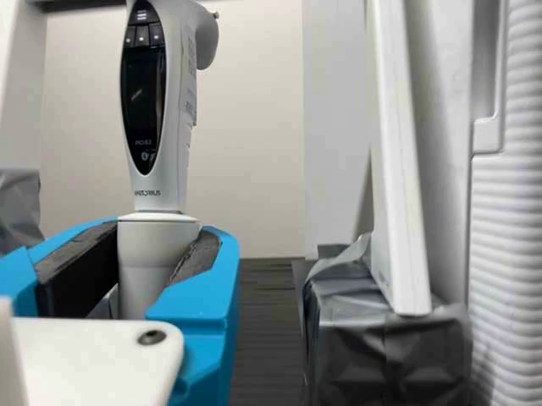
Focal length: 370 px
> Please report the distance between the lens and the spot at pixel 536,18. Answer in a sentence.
The camera sees the spot at pixel 536,18 at a depth of 18.3 cm.
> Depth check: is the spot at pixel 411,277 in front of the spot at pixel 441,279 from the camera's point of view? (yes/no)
Yes
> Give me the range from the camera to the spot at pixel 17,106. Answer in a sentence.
The range from the camera to the spot at pixel 17,106 is 27.2 cm.
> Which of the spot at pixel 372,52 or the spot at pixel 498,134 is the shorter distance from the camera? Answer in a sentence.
Of the spot at pixel 372,52 and the spot at pixel 498,134, the shallower in depth is the spot at pixel 498,134.
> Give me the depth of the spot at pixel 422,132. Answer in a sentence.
The spot at pixel 422,132 has a depth from the camera of 26.9 cm.
